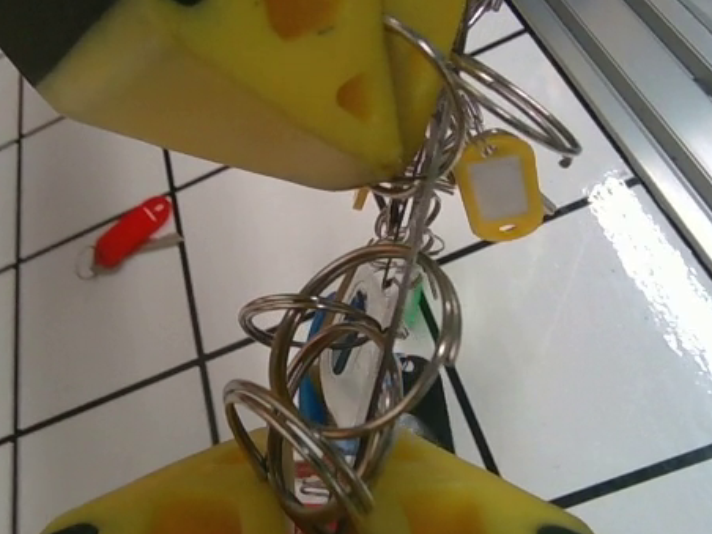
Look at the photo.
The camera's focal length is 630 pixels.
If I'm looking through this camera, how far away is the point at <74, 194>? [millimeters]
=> 346 millimeters
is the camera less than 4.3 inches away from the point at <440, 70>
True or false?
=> true
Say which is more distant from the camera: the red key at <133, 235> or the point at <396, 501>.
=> the red key at <133, 235>
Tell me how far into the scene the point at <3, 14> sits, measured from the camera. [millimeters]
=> 58 millimeters
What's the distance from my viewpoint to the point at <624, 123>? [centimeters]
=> 27 centimeters
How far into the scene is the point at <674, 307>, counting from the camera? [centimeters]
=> 23 centimeters
